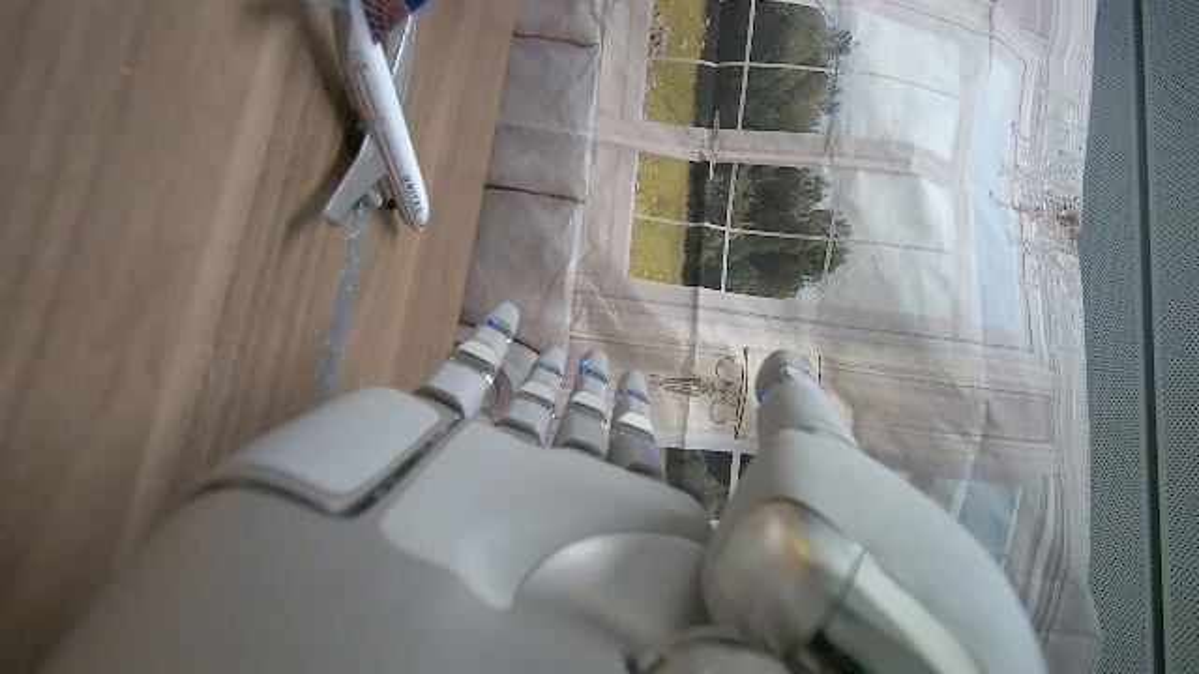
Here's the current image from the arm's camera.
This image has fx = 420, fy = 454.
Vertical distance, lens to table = 11 cm
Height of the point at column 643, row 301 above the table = 21 cm
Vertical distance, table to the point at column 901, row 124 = 50 cm
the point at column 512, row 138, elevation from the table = 2 cm
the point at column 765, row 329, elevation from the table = 38 cm
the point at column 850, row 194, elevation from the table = 45 cm
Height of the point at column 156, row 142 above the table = 0 cm
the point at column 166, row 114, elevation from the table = 0 cm
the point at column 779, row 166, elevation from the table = 36 cm
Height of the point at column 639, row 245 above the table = 20 cm
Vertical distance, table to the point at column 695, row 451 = 31 cm
